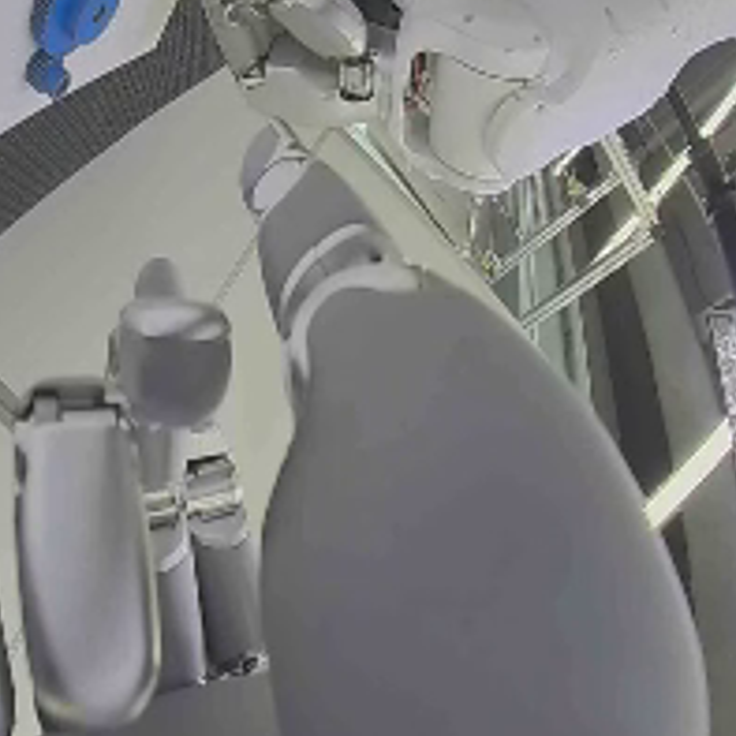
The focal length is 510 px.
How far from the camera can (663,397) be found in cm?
246.7

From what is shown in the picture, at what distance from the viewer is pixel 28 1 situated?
0.186 m

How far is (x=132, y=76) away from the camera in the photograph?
390mm

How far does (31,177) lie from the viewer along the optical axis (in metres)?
0.333

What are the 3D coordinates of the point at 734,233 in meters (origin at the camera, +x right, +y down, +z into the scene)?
(0.535, -0.153, 0.629)

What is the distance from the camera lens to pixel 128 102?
1.407 feet

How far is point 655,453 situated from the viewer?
2.343 m

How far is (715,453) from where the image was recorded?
142.3 centimetres

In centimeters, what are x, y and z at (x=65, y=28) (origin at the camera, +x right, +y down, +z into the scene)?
(-15.4, -14.6, 21.0)

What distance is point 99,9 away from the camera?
224 millimetres

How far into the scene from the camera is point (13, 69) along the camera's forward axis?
0.694 ft
